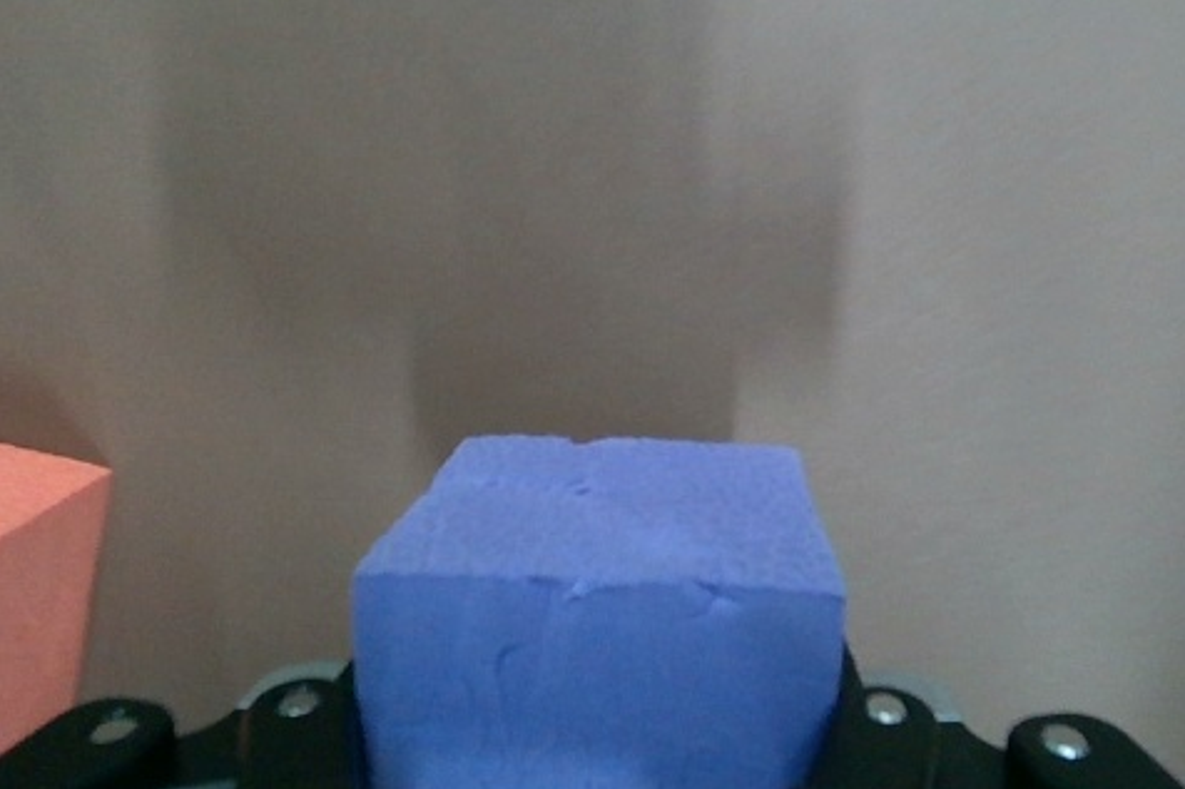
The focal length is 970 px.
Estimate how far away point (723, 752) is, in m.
0.112
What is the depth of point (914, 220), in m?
0.205
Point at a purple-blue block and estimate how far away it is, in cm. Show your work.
Location: (598, 623)
Edges: (357, 655), (840, 655)
Size in the image = 840 - 357 = 483 px
Real size ≈ 5.6 cm
Depth = focal length × real size / size in the image = 970 × 5.6 / 483 = 11.2 cm
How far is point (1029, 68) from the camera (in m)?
0.200
